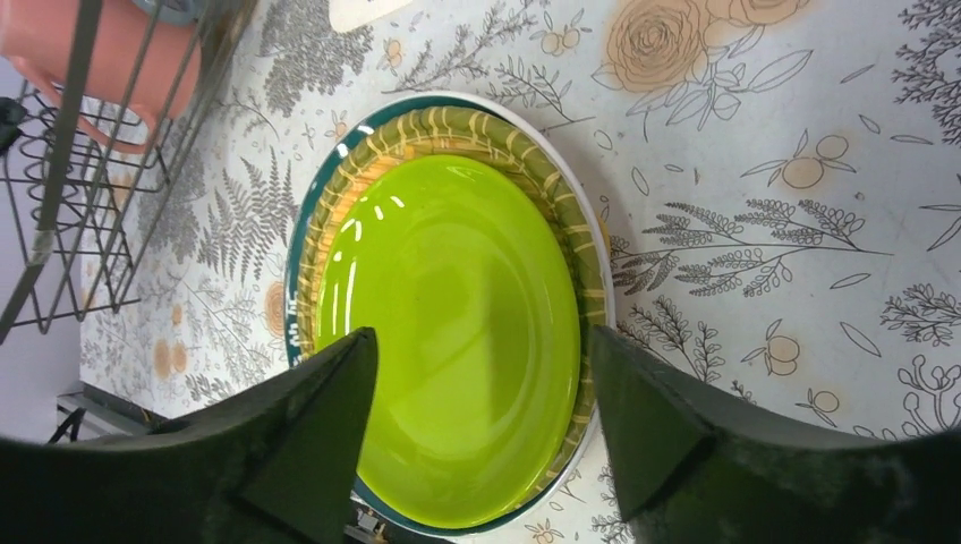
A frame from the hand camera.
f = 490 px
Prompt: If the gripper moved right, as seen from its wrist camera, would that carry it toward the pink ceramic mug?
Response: no

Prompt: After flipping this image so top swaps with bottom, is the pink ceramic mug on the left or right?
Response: left

